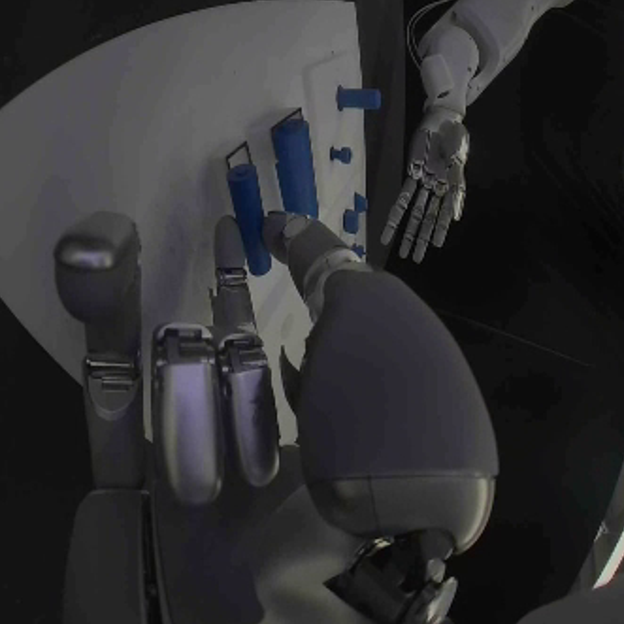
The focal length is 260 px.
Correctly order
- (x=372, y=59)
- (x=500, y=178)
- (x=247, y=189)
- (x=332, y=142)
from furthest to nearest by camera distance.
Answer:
(x=500, y=178) > (x=372, y=59) > (x=332, y=142) > (x=247, y=189)

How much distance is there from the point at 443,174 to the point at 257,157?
0.30 metres

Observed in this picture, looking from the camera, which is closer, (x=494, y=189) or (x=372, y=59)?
(x=372, y=59)

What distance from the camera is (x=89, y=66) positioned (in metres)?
0.06

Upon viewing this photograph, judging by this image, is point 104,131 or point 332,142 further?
point 332,142

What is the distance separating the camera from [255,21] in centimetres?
12.1

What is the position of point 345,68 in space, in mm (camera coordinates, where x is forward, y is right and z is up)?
(231, 44, 214)

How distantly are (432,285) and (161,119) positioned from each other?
0.92m

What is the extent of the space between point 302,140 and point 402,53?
576 millimetres

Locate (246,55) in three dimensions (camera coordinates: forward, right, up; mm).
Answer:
(125, -38, 130)

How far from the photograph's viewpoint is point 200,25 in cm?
9.3

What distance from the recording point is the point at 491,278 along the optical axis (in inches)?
29.20

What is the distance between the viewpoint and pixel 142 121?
8.6 cm

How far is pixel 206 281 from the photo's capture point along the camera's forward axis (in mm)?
147

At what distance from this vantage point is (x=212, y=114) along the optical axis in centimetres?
11.8

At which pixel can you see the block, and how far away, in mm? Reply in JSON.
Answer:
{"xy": [293, 161], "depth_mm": 149}

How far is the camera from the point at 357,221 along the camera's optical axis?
12.13 inches

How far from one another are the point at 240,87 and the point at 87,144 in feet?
0.32
